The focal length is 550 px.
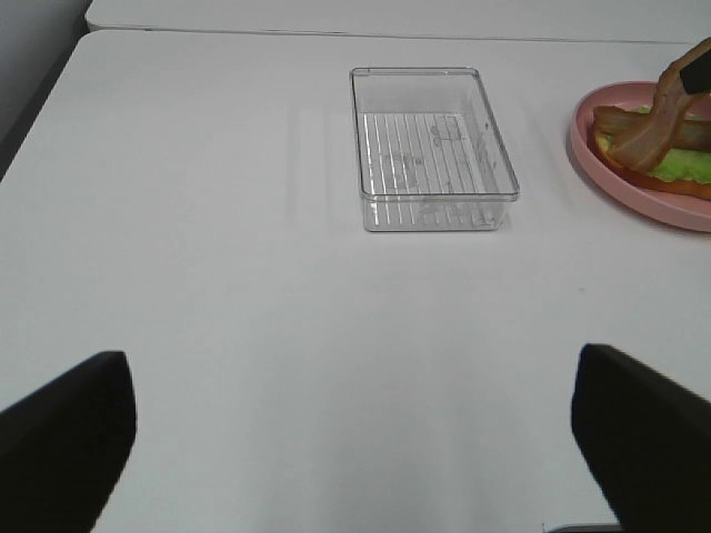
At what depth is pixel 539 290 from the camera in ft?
1.457

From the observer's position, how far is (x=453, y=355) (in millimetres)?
402

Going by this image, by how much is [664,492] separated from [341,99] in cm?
55.3

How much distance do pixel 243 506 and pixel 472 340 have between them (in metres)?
0.194

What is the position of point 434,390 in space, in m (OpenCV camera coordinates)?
(0.057, 0.104, 0.384)

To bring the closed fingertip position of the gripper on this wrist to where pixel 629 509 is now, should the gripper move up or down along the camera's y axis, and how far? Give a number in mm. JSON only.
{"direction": "down", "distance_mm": 18}

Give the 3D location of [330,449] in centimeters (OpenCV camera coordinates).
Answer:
(-1.5, 13.3, 35.5)

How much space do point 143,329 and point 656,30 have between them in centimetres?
72.1

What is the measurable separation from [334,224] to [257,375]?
0.507 feet

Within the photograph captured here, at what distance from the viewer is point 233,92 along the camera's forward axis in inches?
23.77

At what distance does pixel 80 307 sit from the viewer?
41.8cm

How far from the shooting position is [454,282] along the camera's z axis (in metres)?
0.446

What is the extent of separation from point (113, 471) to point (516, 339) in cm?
34.9

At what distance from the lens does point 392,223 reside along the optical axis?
0.479 metres

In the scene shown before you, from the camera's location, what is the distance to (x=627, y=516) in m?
0.103

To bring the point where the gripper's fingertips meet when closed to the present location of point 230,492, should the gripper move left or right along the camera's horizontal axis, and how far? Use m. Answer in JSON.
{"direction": "left", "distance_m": 0.074}

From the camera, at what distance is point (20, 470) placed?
82 mm

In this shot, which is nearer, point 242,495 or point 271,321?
point 242,495

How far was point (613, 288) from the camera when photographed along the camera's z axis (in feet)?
1.471

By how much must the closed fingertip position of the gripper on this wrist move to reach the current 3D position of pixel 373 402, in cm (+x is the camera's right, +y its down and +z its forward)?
(1.4, 7.8, 25.6)

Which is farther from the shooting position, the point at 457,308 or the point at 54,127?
the point at 54,127

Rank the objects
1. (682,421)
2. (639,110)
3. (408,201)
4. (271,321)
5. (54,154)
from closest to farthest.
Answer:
(682,421)
(271,321)
(408,201)
(54,154)
(639,110)

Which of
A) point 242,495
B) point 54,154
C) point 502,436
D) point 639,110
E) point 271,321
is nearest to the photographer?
point 242,495

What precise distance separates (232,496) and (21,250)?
272 mm

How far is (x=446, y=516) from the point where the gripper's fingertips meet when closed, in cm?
25.5

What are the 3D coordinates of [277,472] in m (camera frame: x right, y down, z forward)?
(-0.047, 0.144, 0.344)

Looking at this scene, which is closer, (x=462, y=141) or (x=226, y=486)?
(x=226, y=486)
